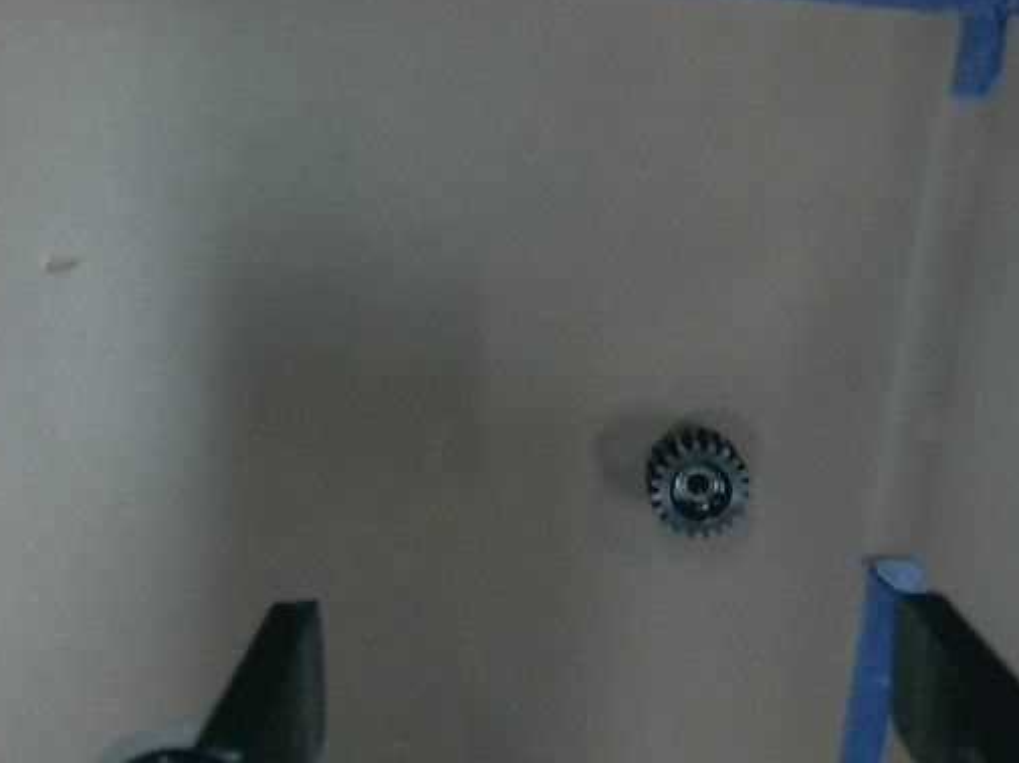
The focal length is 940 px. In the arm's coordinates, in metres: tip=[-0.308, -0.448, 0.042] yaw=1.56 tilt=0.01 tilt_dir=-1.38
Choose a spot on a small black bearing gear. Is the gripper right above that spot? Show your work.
Small black bearing gear: at (699, 481)
Spot straight below the gripper: (588, 511)
Gap right in the image ≈ 0.024 m
Gap up in the image ≈ 0.008 m
Image right, in the arm's axes = (cos(yaw), sin(yaw)) = (cos(1.56), sin(1.56)) = (0.011, 1.000)
Image up, in the arm's axes = (-sin(yaw), cos(yaw)) = (-1.000, 0.011)
Move = gap right * image right + gap up * image up = 0.024 * (0.011, 1.000) + 0.008 * (-1.000, 0.011) = (-0.008, 0.024) m
New position = tip + move = (-0.308, -0.448) + (-0.008, 0.024) = (-0.316, -0.424) m
Distance to move = sqrt((-0.008)^2 + 0.024^2) = 0.025 m
Lined up (within 0.02 m)? 0.025 >= 0.02, so no
